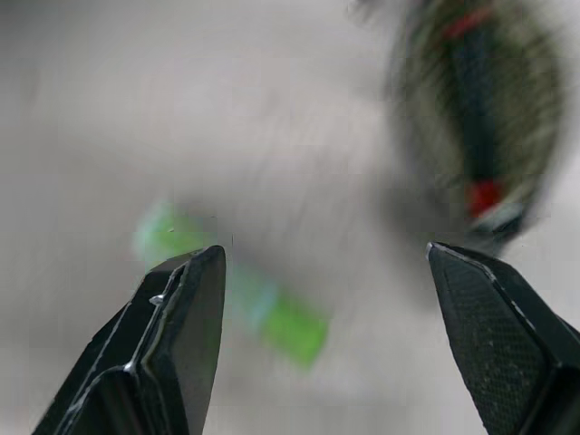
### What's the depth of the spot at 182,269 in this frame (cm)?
Approx. 7.5 cm

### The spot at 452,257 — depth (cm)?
Approx. 8.8 cm

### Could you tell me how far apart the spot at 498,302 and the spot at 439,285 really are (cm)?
Approx. 2.9 cm

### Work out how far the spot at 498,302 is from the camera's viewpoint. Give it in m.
Approx. 0.067 m

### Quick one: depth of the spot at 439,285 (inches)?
Approx. 3.8 in

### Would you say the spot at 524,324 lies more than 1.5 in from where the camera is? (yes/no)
Yes

